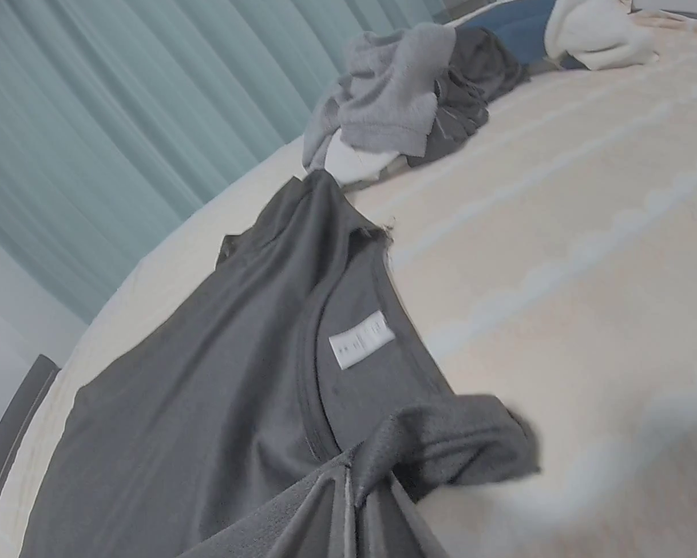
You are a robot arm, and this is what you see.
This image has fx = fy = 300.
Query: How far away from the viewer does pixel (474, 250) sit? (Unit: cm)
Result: 15.8
Query: Is pixel (200, 194) nearer the camera than pixel (125, 454), or is it the reverse?
Result: pixel (125, 454)
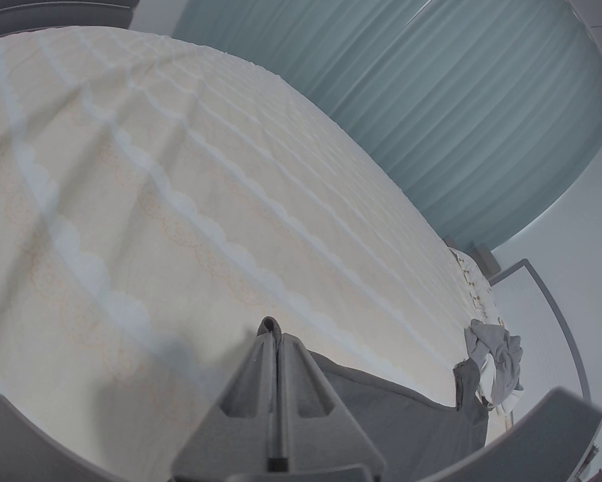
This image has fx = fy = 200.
Query: How far away from the viewer does pixel (97, 320) sit? (Unit: cm)
Result: 6.2
Query: Is pixel (172, 231) nearer the camera than pixel (342, 70), or is it the reverse?
Result: pixel (172, 231)
